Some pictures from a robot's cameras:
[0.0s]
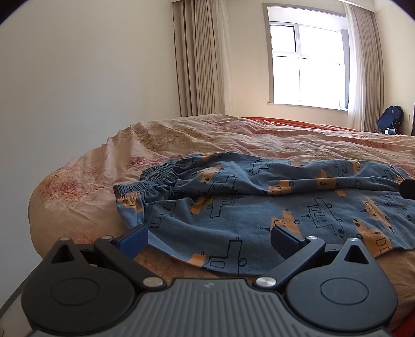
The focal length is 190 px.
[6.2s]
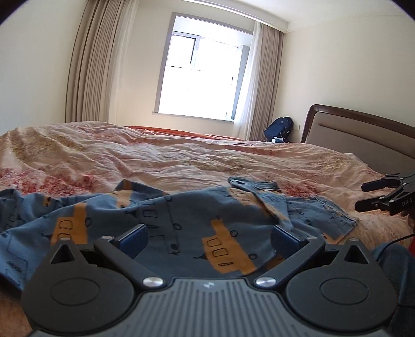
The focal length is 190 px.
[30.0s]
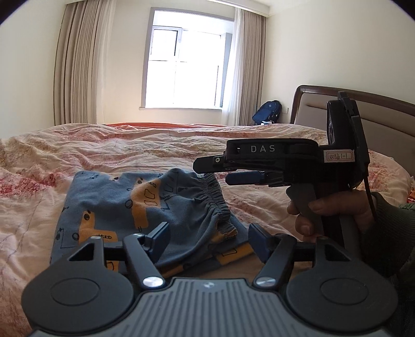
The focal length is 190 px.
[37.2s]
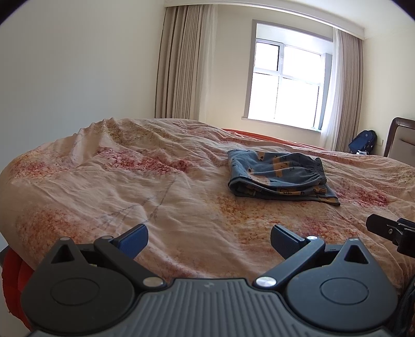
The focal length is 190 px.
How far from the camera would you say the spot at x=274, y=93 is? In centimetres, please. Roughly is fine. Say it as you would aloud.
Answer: three hundred six centimetres
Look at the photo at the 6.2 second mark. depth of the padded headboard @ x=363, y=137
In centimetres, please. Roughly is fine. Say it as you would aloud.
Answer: one hundred twenty-eight centimetres
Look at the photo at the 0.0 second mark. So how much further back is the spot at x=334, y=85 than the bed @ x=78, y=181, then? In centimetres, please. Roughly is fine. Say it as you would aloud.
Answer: two hundred twenty-seven centimetres
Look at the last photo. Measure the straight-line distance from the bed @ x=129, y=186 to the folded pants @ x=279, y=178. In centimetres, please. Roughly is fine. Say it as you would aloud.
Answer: twenty-seven centimetres
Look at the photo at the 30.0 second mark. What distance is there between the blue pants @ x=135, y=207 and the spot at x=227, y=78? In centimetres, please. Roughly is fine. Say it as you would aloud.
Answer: three hundred ten centimetres
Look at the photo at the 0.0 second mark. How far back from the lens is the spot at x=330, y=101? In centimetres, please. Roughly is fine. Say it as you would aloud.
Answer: two hundred seventy-six centimetres
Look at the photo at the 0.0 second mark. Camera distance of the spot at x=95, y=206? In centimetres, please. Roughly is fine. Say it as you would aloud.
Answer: twenty-six centimetres
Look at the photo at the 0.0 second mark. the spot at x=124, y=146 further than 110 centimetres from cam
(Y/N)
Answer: N
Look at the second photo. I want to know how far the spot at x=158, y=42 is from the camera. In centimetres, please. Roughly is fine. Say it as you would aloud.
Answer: two hundred sixteen centimetres
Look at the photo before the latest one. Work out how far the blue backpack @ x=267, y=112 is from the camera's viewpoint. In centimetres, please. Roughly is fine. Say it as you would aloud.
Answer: two hundred forty-five centimetres
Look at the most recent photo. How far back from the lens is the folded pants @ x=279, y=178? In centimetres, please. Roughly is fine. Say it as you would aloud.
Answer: thirty-five centimetres
